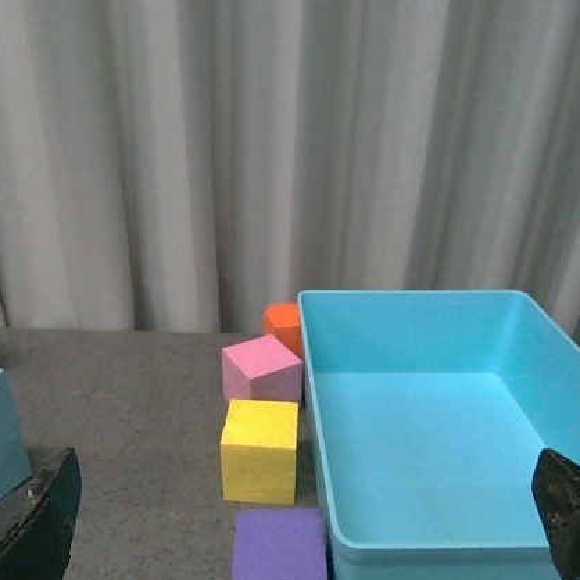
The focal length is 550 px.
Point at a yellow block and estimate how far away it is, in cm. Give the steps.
Position in the image: (257, 447)
Opposite edges: (220, 449), (295, 453)
Span in the image = √((295 - 220)² + (453 - 449)²) = 75 px
True span ≈ 5.9 cm
Distance = focal length · true span / span in the image = 550 · 5.9 / 75 = 43.3 cm
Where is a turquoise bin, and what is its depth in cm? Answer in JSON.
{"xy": [439, 391], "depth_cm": 59.6}
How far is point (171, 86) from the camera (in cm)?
57.4
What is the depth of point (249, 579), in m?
0.33
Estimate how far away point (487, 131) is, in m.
0.63
